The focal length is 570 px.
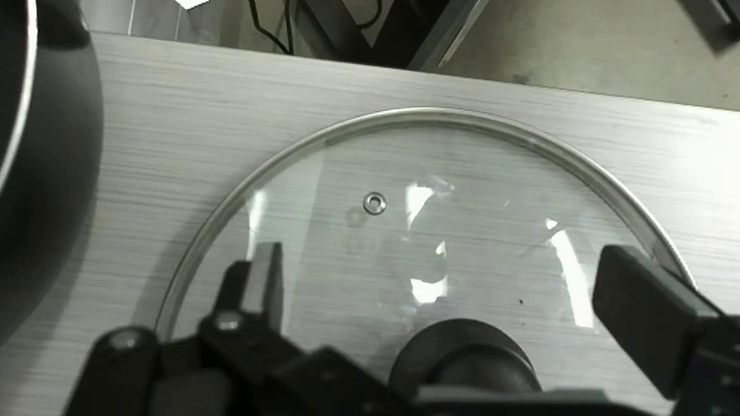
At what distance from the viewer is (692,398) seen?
94mm

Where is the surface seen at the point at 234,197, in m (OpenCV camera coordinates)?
(-0.063, -0.005, 0.261)

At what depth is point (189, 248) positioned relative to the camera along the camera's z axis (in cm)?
25.3

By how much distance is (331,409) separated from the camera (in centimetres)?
8.6

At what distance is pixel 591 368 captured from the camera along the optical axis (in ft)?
0.911

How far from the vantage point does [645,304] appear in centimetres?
14.3

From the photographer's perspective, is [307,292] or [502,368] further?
[307,292]

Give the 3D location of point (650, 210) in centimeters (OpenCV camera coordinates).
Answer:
(13.8, 0.1, 29.4)

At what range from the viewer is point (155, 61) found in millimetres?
275

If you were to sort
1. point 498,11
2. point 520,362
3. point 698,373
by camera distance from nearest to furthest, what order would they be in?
1. point 698,373
2. point 520,362
3. point 498,11

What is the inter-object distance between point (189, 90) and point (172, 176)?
43 millimetres

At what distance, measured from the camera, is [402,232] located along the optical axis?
27.5 centimetres

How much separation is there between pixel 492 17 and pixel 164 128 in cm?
124.8

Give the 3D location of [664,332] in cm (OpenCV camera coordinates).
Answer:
(6.6, 2.8, 13.6)

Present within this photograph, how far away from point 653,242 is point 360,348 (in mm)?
151

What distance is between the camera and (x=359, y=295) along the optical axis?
0.268m

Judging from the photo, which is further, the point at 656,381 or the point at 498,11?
the point at 498,11

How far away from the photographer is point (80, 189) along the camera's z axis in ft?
0.618

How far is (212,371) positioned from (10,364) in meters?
0.187

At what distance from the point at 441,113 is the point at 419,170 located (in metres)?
0.030

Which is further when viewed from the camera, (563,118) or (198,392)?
(563,118)

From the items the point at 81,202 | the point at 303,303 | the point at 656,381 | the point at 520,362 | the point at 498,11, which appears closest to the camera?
the point at 656,381
